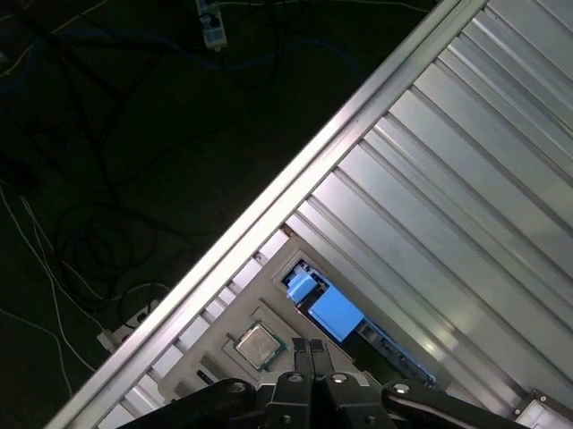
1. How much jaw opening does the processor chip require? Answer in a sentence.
Edge to edge, the processor chip spans 4 cm.
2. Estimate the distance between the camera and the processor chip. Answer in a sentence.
From where the picture was taken, the processor chip is about 34 cm away.
